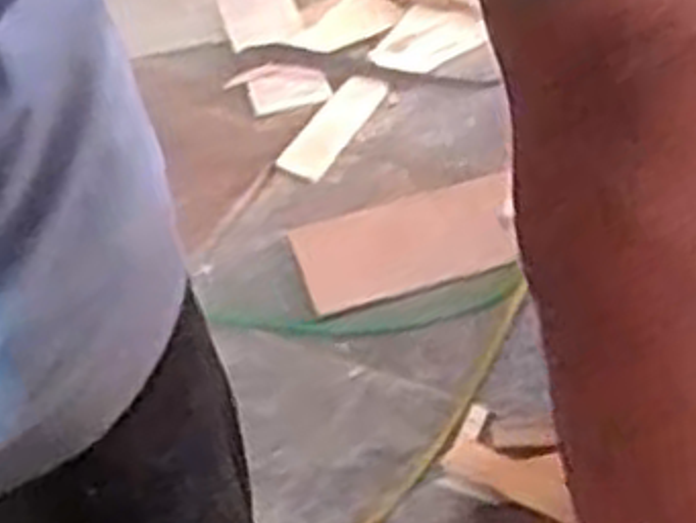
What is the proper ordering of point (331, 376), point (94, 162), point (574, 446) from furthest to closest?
point (331, 376)
point (94, 162)
point (574, 446)

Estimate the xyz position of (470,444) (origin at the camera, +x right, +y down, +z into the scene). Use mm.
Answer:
(123, 183, 1376)

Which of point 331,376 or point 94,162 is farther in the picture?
point 331,376

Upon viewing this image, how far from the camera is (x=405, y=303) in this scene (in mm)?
1523

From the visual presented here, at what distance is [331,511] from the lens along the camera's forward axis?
4.645ft

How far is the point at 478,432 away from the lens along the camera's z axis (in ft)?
4.545

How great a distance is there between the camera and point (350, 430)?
1462 millimetres

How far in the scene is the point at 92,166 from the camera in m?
0.476

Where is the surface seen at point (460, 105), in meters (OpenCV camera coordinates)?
(0.148, -0.204, 1.798)

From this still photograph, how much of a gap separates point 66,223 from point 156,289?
5.6 cm

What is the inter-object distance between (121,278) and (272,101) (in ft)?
4.700

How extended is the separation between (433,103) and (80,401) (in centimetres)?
136.2

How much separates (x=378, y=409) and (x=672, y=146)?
120.7 centimetres

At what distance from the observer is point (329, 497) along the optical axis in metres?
1.422

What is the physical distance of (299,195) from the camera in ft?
5.578

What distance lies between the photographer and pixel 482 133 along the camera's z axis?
1.774 m

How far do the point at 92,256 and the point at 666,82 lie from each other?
0.859 feet

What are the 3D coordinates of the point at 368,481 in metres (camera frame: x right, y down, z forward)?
(0.022, 0.224, 1.415)

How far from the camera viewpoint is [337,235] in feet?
5.251

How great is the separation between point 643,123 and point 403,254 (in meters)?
1.284

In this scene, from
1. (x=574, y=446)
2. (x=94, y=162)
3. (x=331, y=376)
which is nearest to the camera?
(x=574, y=446)

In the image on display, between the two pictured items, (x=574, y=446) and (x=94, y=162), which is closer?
(x=574, y=446)
